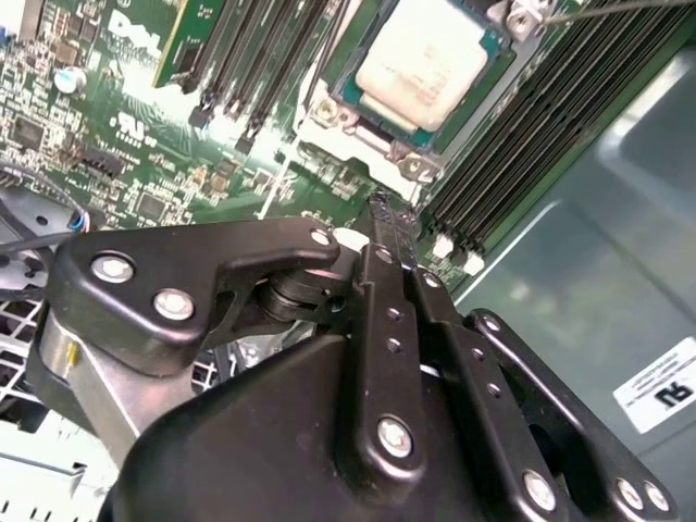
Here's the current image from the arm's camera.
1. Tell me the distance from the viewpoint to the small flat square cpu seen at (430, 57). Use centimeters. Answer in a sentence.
Along the camera's viewing axis, the small flat square cpu seen at (430, 57) is 17.1 cm out.
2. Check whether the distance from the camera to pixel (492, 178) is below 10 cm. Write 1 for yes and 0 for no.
0
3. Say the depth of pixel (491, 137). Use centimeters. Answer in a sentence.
The distance from the camera to pixel (491, 137) is 19.6 cm.
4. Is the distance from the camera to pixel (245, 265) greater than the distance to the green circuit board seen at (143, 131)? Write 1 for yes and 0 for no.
0
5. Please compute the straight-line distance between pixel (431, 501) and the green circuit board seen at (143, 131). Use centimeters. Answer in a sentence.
Measured in 3D, the distance from pixel (431, 501) to the green circuit board seen at (143, 131) is 18.8 cm.
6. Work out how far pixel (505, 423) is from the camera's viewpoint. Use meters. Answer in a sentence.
The z-distance from the camera to pixel (505, 423) is 0.076 m.
